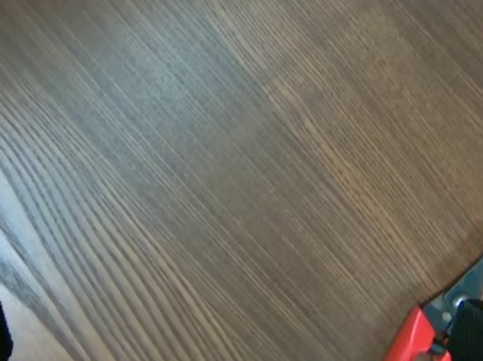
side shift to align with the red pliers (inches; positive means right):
4.9
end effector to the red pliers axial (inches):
5.9
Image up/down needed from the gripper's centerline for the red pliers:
down
